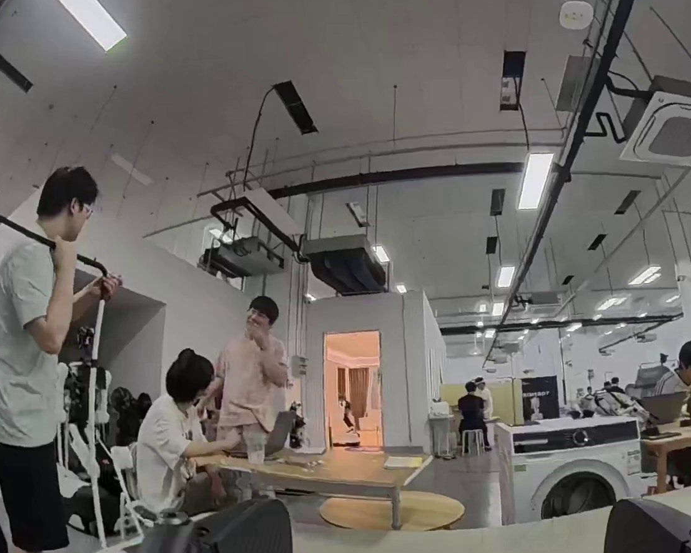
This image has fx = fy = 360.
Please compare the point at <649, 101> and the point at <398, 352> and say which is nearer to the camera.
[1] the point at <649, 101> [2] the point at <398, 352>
1

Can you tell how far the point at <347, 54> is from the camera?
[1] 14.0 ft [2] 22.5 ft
1

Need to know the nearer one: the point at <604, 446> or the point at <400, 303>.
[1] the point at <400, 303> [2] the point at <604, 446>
2

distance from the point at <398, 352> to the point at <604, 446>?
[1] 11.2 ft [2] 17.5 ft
2

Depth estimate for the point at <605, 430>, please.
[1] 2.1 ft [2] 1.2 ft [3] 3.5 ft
3

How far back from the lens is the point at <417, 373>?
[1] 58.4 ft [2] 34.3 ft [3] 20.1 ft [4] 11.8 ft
3

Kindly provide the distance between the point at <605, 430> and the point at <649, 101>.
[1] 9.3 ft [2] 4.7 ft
1

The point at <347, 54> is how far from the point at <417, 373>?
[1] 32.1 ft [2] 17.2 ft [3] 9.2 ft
2

